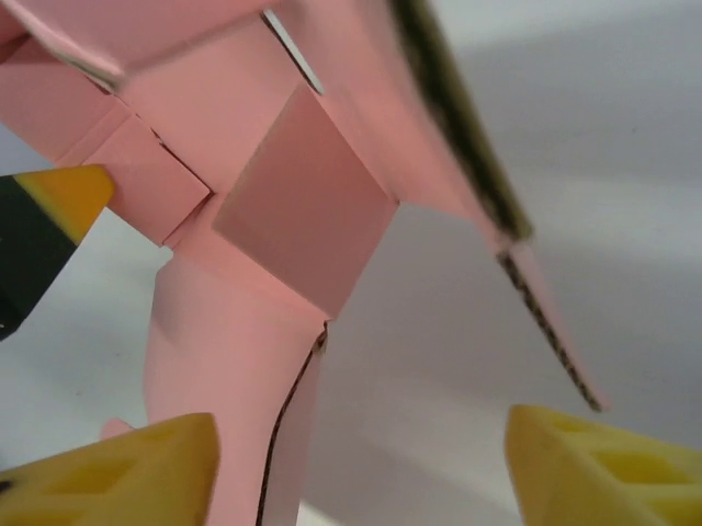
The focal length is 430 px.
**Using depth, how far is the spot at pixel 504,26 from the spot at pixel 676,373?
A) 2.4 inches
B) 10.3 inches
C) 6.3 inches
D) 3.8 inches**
B

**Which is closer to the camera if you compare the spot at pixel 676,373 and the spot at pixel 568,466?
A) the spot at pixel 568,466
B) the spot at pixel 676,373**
A

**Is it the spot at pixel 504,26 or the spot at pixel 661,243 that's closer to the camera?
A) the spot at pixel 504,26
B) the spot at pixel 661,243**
B

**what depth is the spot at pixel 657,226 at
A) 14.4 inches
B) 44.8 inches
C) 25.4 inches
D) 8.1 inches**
D

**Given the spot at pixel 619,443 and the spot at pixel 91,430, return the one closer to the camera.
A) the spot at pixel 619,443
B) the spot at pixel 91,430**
A

